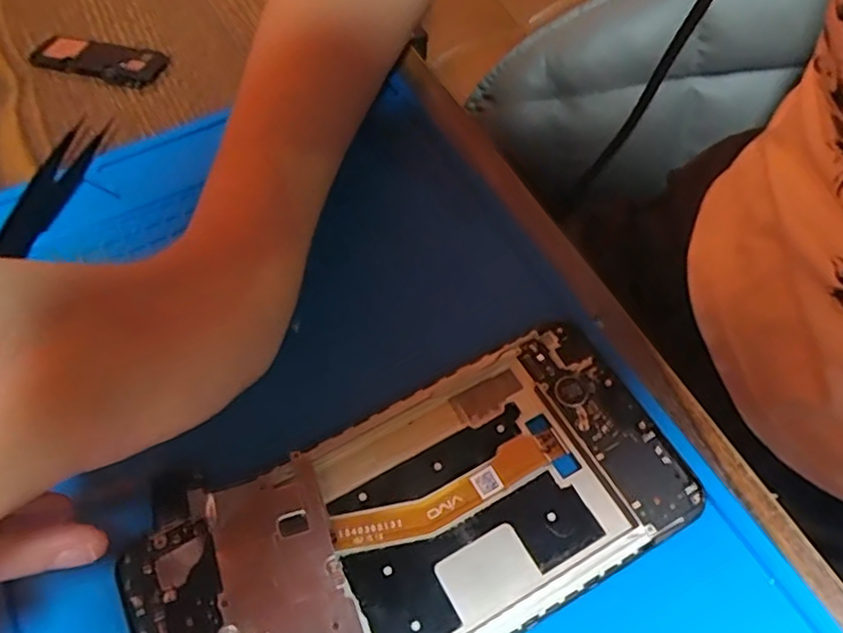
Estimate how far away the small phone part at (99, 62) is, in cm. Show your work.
Endpoints: (33, 51), (163, 71)
Physical size ~ 6.1 cm
Size in pixels = sqrt((163 - 33)**2 + (71 - 51)**2) = 132 px
Focal length ~ 650 px
Distance = focal length * physical size / size in pixels = 650 * 6.1 / 132 = 30.0 cm
